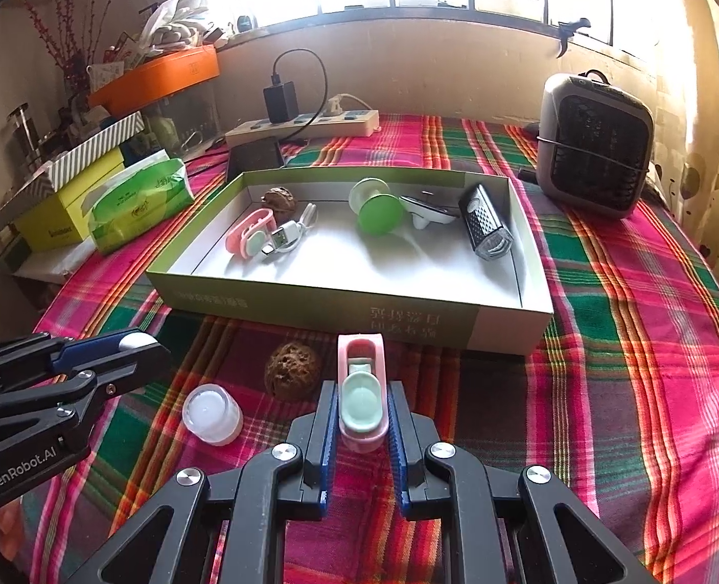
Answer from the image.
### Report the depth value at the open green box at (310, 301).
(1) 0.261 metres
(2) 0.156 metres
2

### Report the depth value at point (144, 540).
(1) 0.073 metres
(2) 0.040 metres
2

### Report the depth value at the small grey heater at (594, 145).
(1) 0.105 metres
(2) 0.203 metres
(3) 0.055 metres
2

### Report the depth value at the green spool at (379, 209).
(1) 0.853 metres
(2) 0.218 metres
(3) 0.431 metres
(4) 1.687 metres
2

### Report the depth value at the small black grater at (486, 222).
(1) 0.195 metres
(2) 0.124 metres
1

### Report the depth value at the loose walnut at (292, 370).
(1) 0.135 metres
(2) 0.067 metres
1

